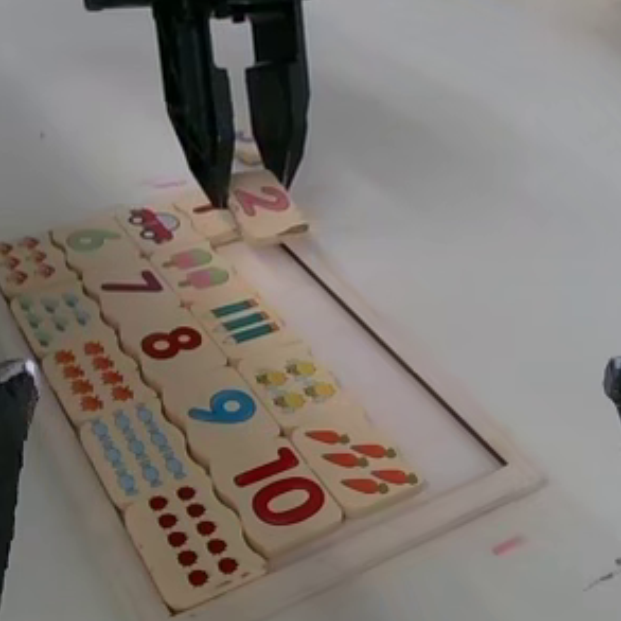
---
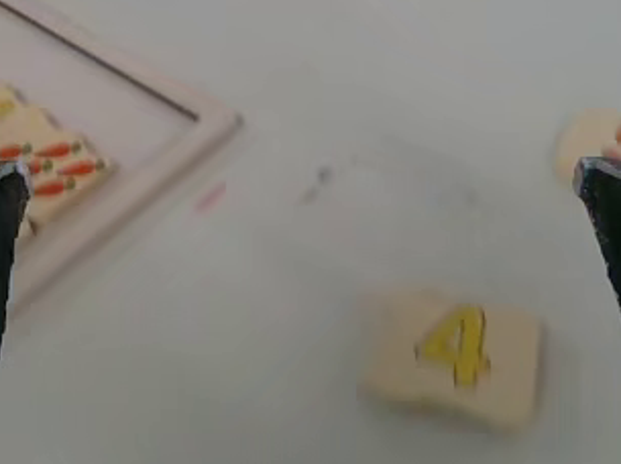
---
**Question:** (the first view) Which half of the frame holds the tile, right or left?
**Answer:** Left.

